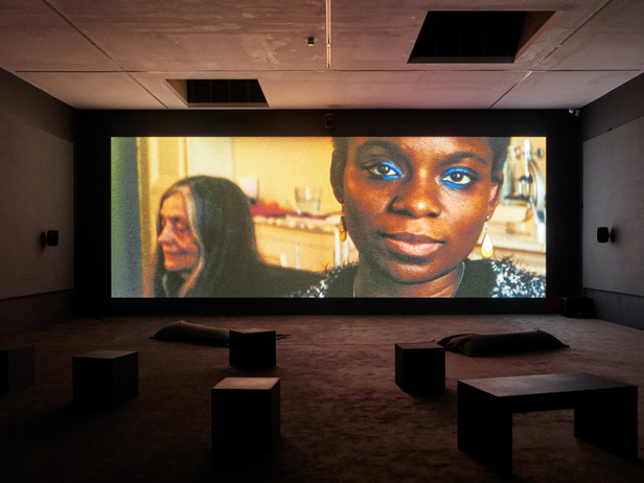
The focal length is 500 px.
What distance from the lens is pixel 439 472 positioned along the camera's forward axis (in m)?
2.16

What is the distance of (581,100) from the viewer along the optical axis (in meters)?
6.99

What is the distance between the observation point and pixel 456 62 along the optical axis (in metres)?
5.53

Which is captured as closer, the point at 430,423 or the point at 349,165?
the point at 430,423

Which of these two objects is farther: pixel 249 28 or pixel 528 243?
pixel 528 243

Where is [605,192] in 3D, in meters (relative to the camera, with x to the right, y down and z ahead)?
(3.79, -0.65, 6.69)

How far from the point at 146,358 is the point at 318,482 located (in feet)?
9.34

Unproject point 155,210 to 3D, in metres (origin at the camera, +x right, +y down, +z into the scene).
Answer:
(-2.47, -0.46, 7.47)

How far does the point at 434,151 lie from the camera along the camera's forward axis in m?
7.38

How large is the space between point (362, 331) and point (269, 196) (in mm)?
2638

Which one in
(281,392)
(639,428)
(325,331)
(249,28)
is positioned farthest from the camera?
(325,331)

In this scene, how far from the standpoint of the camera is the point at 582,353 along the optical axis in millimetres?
4568

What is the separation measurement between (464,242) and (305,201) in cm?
241

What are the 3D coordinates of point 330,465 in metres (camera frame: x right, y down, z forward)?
(0.04, 1.00, 2.24)

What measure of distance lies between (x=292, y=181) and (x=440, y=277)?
261cm

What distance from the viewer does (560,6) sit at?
4222 millimetres

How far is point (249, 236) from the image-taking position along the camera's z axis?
7.43m

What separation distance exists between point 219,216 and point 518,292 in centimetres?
456

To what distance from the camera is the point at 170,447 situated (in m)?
2.44

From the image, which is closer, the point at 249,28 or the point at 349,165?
the point at 249,28

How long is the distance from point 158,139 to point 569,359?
240 inches

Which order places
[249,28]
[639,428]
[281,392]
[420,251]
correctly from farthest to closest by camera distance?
[420,251] → [249,28] → [281,392] → [639,428]

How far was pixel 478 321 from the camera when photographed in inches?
262
